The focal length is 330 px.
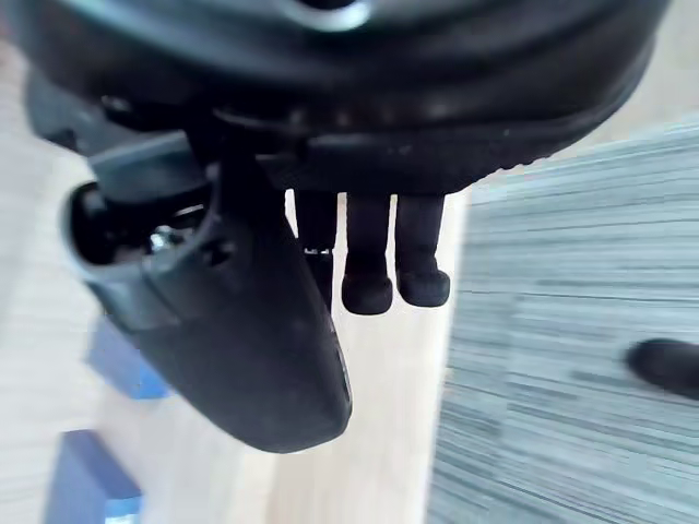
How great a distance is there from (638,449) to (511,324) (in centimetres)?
23.8

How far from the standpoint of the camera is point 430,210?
0.12 m

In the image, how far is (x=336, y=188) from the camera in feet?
0.23

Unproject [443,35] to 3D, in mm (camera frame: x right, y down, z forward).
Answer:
(11, -29, 42)

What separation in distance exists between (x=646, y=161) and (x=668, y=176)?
0.04 m

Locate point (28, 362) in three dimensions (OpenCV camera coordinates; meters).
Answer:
(-0.489, 0.145, 0.481)

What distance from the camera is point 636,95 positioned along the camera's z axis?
0.42 meters

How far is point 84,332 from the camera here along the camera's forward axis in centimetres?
53.3

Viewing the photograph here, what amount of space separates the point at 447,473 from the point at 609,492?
0.26m

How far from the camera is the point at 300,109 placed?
0.05 m

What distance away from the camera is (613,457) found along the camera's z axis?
1.557 ft

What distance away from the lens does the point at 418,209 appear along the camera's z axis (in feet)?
0.40

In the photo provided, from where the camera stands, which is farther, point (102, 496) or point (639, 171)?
point (639, 171)

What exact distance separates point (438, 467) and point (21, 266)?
0.77 metres

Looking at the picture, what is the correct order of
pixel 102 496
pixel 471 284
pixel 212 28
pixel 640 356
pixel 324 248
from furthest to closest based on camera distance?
pixel 471 284
pixel 640 356
pixel 102 496
pixel 324 248
pixel 212 28

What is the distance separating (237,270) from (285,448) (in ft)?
0.20

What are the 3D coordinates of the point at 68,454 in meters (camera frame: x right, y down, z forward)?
(-0.426, 0.279, 0.475)

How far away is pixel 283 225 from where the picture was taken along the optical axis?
6.3 centimetres

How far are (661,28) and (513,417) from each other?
22.13 inches

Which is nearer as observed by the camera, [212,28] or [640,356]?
[212,28]

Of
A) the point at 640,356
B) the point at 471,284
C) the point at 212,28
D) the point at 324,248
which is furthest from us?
the point at 471,284

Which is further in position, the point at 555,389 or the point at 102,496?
the point at 555,389

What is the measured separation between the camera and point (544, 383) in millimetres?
550
